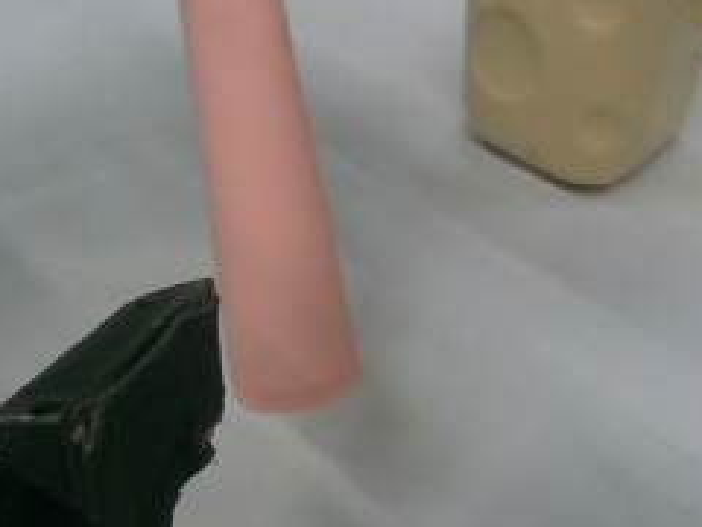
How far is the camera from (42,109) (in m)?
0.336

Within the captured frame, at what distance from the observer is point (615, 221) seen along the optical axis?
24.7 cm

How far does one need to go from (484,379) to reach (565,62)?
0.116 m

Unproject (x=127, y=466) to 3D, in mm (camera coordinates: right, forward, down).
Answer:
(-24, 70, 22)

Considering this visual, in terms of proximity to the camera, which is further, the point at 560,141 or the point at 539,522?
the point at 560,141

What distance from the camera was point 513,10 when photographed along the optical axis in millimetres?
228

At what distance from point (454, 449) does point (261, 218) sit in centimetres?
9.1

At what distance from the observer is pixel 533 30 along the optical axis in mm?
225

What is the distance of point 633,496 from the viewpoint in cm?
16.9

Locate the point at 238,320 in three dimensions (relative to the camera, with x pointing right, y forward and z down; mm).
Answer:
(-25, 147, 13)

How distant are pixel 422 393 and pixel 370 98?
0.575 feet

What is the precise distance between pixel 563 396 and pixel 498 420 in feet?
0.074

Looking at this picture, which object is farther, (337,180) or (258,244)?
(337,180)

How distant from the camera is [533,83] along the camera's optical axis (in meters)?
0.237

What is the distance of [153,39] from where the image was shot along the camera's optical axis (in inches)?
15.03

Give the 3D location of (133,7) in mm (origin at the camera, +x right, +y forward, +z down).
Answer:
(-133, 415, -159)

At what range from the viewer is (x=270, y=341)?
0.473ft

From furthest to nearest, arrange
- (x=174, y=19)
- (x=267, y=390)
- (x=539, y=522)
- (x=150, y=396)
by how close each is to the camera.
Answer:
(x=174, y=19) → (x=539, y=522) → (x=267, y=390) → (x=150, y=396)

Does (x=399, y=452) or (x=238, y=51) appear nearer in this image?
(x=238, y=51)

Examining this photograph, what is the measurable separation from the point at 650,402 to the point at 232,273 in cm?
13.4

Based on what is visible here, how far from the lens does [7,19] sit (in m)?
0.413

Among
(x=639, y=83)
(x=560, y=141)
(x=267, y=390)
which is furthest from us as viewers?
(x=560, y=141)
